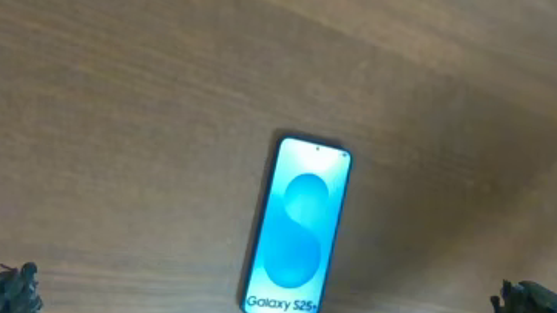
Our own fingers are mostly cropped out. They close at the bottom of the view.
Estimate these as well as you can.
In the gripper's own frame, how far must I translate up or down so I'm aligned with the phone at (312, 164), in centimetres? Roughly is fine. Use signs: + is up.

-15

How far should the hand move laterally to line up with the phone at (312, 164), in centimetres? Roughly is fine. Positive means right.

3

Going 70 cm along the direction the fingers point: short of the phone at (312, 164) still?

No.

